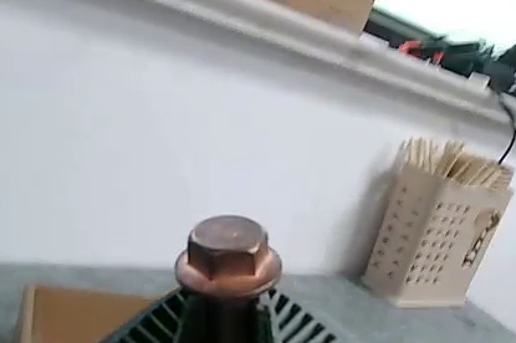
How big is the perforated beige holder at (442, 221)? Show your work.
Actual size ≈ 16.3 cm
Edges: (415, 306), (454, 181)
Apparent size = √((454 - 415)² + (306 - 181)²) = 131 px
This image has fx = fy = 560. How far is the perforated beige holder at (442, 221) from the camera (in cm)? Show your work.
Distance from the camera = focal length · actual size / apparent size = 560 · 16.3 / 131 = 69.7 cm
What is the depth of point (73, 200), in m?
0.494
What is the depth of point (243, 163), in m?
0.570
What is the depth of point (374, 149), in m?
0.658
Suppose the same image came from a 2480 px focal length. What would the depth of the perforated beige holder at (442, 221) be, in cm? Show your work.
Distance from the camera = focal length · actual size / apparent size = 2480 · 16.3 / 131 = 308.6 cm
